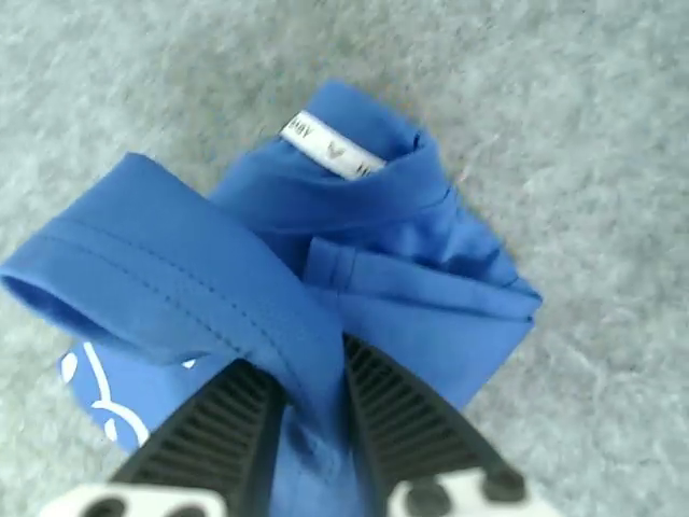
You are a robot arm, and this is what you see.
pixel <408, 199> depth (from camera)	138 millimetres
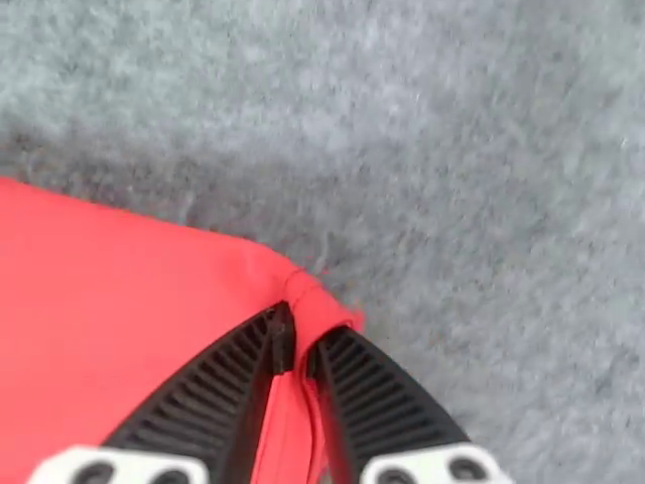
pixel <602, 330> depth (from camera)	228 millimetres
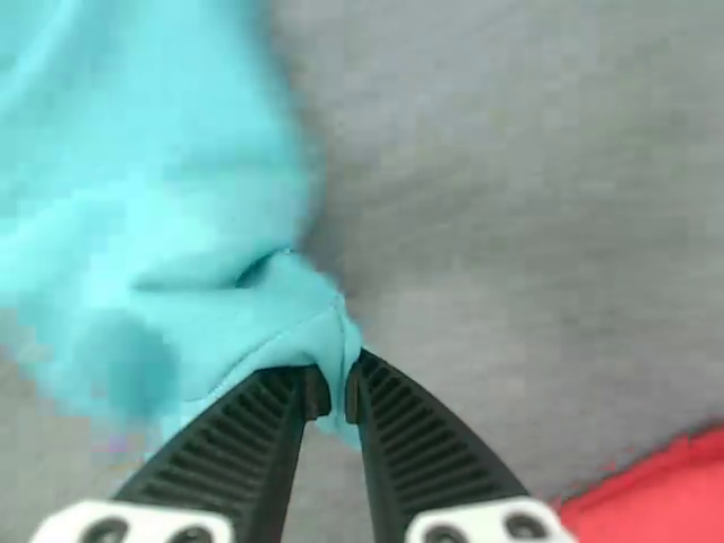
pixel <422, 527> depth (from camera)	74 millimetres
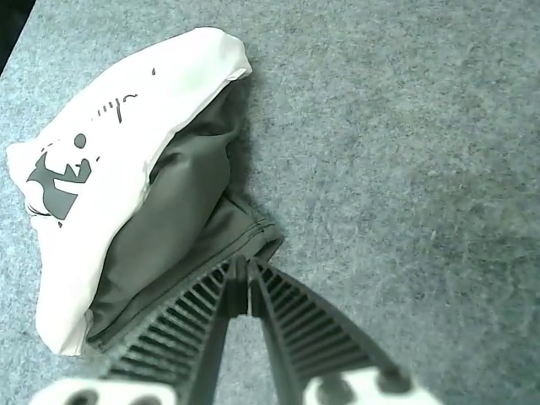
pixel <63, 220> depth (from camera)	272 millimetres
